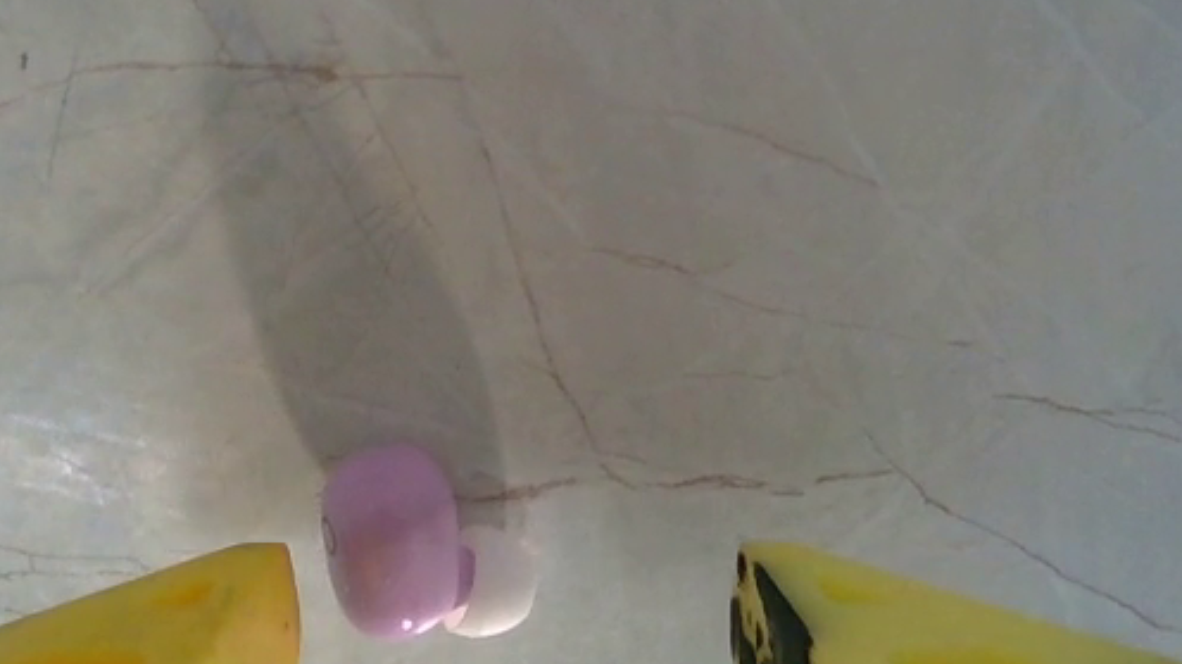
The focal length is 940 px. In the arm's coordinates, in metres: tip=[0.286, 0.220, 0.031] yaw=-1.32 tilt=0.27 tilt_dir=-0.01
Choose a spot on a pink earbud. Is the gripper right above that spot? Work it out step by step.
Pink earbud: at (391, 541)
Spot straight below the gripper: (504, 533)
Error right in the picture ≈ -0.012 m
Error up in the picture ≈ 0.003 m
Picture right, in the arm's axes = (cos(yaw), sin(yaw)) = (cos(-1.32), sin(-1.32)) = (0.248, -0.969)
Picture up, in the arm's axes = (-sin(yaw), cos(yaw)) = (0.969, 0.248)
Move = error right * picture right + error up * picture up = -0.012 * (0.248, -0.969) + 0.003 * (0.969, 0.248) = (0.000, 0.012) m
Target = tip + move = (0.286, 0.220) + (0.000, 0.012) = (0.286, 0.232) m
Length of the move = sqrt(0.000^2 + 0.012^2) = 0.012 m
Lined up (within 0.02 m)? 0.012 < 0.02, so yes
